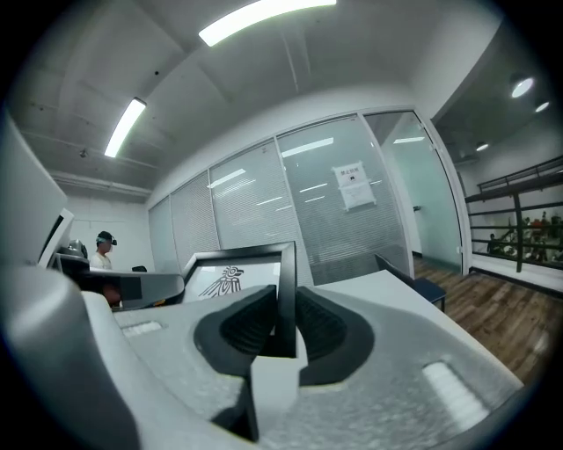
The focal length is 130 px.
Estimate the depth separation of the spot at pixel (166, 155) relative to the spot at pixel (254, 255). In metres, please. -> 2.28 m.
Estimate the depth separation of the spot at pixel (285, 193) relative to the spot at pixel (208, 264). In metres, please. -> 1.46 m.
Is the gap between the camera and the spot at pixel (275, 197) smaller than 3 m? (Y/N) -> Y.
Checking: how far is the spot at pixel (399, 235) from my camera right now? In metres, please. -> 1.24 m.
Give the 3D distance separating the spot at pixel (275, 197) and the spot at pixel (388, 190). In metres, please. -> 1.36 m.
